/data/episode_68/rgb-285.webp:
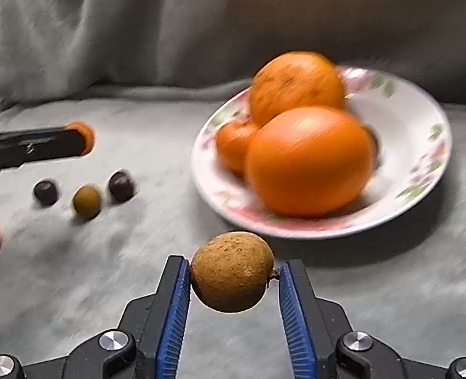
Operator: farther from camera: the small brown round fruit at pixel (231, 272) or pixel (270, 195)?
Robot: Pixel (270, 195)
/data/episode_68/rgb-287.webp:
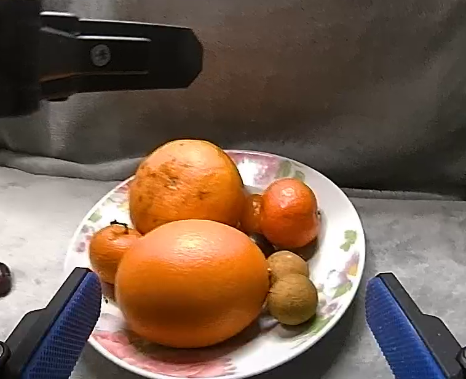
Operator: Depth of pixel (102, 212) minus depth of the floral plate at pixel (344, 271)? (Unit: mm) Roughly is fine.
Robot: 61 millimeters
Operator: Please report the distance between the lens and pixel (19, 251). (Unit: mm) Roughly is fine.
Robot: 265 millimeters
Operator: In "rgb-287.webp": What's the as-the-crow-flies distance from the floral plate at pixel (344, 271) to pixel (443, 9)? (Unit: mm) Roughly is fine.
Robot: 166 millimeters
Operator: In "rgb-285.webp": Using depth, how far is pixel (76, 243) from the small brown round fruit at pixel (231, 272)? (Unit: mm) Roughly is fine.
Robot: 197 millimeters
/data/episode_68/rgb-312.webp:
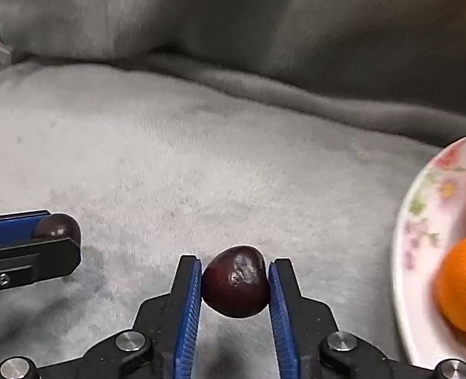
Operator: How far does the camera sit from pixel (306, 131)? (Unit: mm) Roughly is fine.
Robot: 228 millimeters
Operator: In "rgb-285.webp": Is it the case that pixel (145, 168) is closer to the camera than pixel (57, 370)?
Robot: No
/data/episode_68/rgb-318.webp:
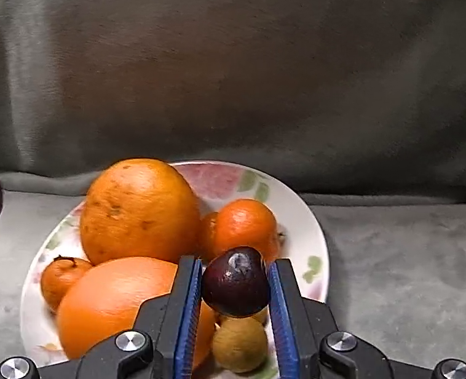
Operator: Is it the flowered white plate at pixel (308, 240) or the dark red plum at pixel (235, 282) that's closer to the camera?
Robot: The dark red plum
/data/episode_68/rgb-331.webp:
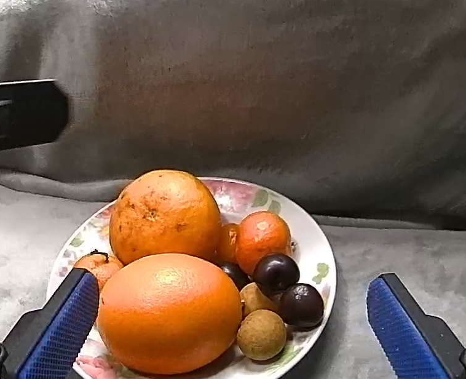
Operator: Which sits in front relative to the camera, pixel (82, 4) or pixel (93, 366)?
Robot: Pixel (93, 366)
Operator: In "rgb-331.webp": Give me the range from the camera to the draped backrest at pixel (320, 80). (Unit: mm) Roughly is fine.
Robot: 231 millimeters
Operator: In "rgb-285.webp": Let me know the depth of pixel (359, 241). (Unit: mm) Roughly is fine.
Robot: 214 millimeters
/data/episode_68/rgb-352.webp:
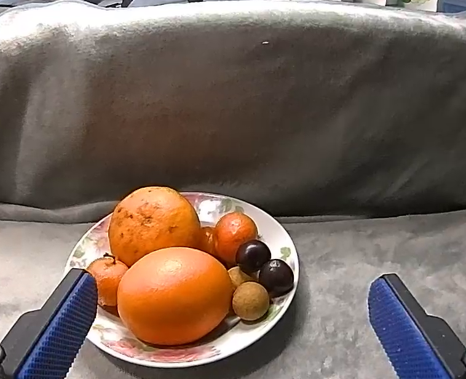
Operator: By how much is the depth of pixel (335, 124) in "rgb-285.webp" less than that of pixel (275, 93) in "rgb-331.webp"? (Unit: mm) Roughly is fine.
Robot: 44 millimeters
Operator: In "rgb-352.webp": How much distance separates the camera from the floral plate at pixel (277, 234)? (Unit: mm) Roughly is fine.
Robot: 302 millimeters
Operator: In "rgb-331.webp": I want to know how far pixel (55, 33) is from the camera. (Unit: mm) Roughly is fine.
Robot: 252 millimeters
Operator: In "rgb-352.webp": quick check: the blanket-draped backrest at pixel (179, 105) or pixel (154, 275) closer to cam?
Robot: Pixel (154, 275)
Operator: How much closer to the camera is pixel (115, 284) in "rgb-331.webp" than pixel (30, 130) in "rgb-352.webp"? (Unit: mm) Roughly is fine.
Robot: 146 millimeters
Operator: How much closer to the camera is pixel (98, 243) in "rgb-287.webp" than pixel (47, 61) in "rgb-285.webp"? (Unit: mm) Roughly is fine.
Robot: 229 millimeters
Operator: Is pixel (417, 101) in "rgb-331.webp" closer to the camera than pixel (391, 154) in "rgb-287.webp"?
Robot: Yes
